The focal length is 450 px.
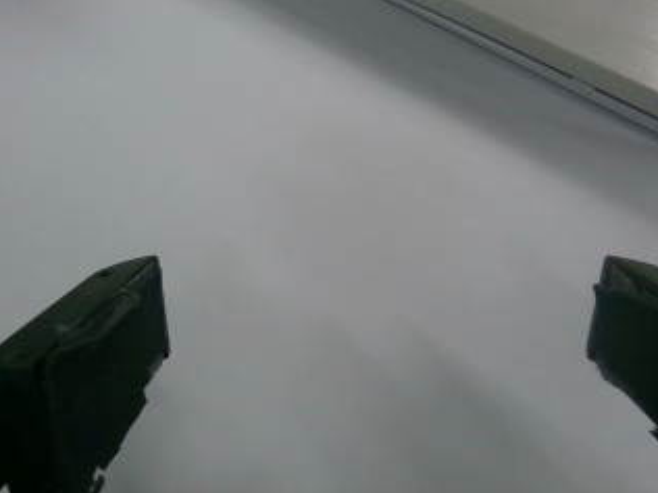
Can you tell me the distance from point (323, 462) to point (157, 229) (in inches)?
3.75

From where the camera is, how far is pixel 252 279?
150 mm

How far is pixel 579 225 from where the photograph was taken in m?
0.16

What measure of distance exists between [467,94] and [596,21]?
0.216 ft

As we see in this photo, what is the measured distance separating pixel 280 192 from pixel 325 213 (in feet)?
0.06

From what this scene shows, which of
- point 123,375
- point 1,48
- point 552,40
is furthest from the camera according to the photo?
point 1,48

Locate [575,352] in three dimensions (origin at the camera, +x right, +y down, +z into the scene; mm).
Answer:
(75, 32, 135)

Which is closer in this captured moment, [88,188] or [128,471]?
[128,471]

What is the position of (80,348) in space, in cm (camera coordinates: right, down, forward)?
(-3.5, 1.4, 6.4)

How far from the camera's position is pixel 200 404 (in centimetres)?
13.0

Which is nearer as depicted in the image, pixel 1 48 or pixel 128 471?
pixel 128 471

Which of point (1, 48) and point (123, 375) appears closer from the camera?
point (123, 375)

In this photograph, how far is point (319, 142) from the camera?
0.591ft

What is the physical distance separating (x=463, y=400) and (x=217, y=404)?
0.07 metres

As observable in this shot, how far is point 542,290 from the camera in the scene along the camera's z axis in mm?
146

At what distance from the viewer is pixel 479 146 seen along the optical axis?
178 millimetres

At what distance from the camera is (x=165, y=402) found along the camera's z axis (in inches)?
5.14

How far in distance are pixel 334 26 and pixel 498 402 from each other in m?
0.18

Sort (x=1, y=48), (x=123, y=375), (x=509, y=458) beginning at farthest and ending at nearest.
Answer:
(x=1, y=48) > (x=509, y=458) > (x=123, y=375)

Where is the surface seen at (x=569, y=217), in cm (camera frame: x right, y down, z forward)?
(8.6, -1.0, 16.0)

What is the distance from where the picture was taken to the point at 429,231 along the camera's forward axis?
0.519 ft

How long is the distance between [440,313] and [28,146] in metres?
0.17

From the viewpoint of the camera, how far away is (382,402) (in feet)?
0.42
